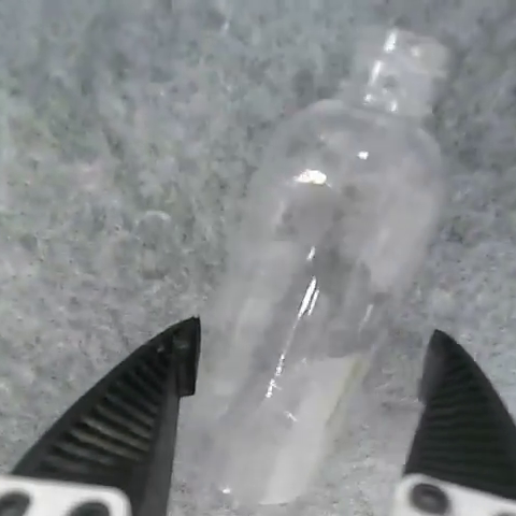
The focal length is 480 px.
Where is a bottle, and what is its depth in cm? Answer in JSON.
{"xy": [330, 242], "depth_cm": 13.0}
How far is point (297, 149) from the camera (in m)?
0.126
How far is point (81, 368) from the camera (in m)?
0.155
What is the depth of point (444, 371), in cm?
11.1
